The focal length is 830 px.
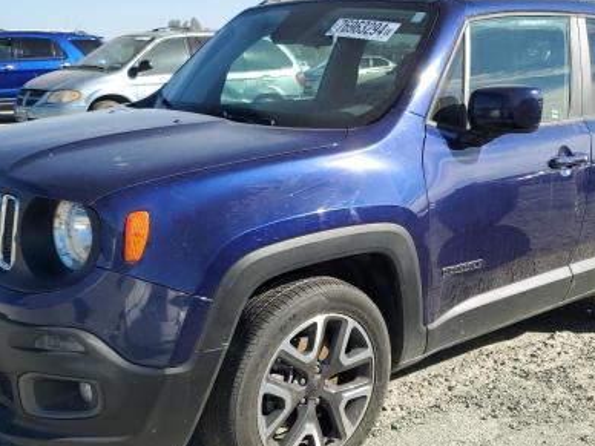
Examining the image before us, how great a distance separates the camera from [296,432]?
2985 mm

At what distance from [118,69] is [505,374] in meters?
8.34

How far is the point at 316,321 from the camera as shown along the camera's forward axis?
2929 mm

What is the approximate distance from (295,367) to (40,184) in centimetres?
107

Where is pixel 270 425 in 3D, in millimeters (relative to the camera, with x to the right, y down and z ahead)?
(-95, 712, 2901)

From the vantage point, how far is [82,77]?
11.2 metres

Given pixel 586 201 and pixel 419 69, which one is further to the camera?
pixel 586 201

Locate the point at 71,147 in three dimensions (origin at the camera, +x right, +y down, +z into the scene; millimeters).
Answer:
(-824, -273, 3016)

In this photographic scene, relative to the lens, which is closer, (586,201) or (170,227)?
(170,227)

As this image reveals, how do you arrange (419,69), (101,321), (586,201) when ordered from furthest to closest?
1. (586,201)
2. (419,69)
3. (101,321)

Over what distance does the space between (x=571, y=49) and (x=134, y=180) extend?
2434mm

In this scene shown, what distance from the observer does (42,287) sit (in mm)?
2594

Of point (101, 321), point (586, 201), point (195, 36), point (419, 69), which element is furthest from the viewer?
point (195, 36)

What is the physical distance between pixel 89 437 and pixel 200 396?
1.21 ft

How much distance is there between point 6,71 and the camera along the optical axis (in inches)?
607

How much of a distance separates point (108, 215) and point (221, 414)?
780 mm

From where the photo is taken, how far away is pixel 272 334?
2783mm

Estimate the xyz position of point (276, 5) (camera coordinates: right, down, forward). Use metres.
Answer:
(-0.11, -1.12, 4.28)

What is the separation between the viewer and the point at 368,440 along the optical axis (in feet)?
11.3

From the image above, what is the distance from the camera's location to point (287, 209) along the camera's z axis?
2798 mm

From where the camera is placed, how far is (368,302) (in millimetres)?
3089

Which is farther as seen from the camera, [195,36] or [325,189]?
[195,36]

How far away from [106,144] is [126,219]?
0.61 meters
